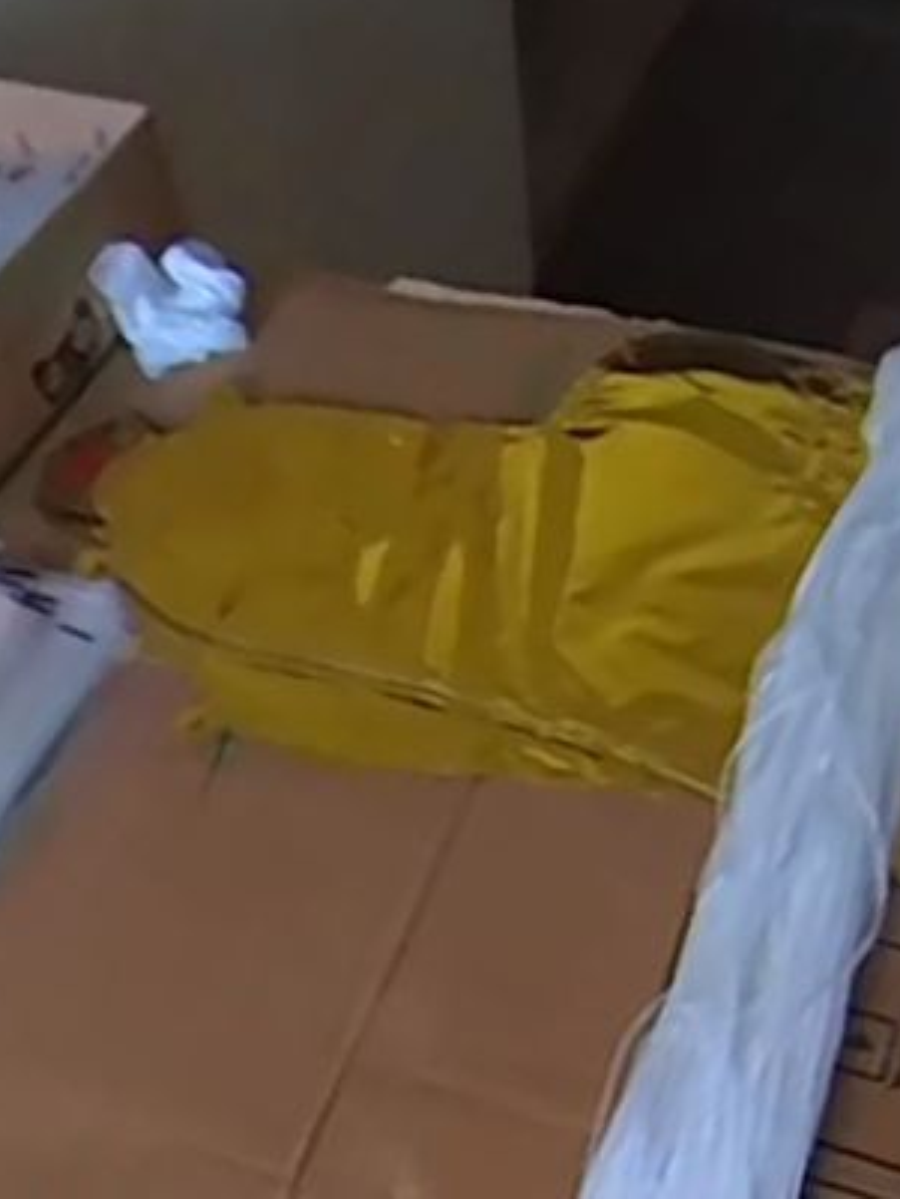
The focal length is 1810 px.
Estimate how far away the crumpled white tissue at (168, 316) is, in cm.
69.4
